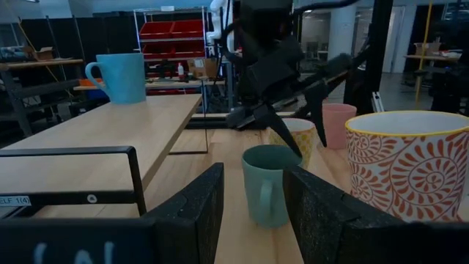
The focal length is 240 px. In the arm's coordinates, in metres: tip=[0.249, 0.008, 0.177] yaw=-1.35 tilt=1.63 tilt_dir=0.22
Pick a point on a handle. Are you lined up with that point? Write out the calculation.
Handle: pixel (266, 188)
Going straight down, the gripper lands at: (257, 254)
Offset right in the picture ≈ 0.024 m
Offset up in the picture ≈ 0.156 m
Picture right, in the arm's axes = (cos(yaw), sin(yaw)) = (cos(-1.35), sin(-1.35)) = (0.219, -0.976)
Picture up, in the arm's axes = (-sin(yaw), cos(yaw)) = (0.976, 0.219)
Move = offset right × picture right + offset up × picture up = 0.024 × (0.219, -0.976) + 0.156 × (0.976, 0.219) = (0.158, 0.011) m
Goal = tip + move = (0.249, 0.008) + (0.158, 0.011) = (0.407, 0.019) m
Distance to move = √(0.158² + 0.011²) = 0.158 m
Lined up (within 0.02 m)? 0.158 ≥ 0.02, so no
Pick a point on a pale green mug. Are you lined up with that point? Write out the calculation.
Pale green mug: pixel (267, 158)
Going straight down, the gripper lands at: (257, 254)
Offset right in the picture ≈ 0.033 m
Offset up in the picture ≈ 0.221 m
Picture right, in the arm's axes = (cos(yaw), sin(yaw)) = (cos(-1.35), sin(-1.35)) = (0.219, -0.976)
Picture up, in the arm's axes = (-sin(yaw), cos(yaw)) = (0.976, 0.219)
Move = offset right × picture right + offset up × picture up = 0.033 × (0.219, -0.976) + 0.221 × (0.976, 0.219) = (0.223, 0.016) m
Goal = tip + move = (0.249, 0.008) + (0.223, 0.016) = (0.472, 0.024) m
Distance to move = √(0.223² + 0.016²) = 0.224 m
Lined up (within 0.02 m)? 0.224 ≥ 0.02, so no
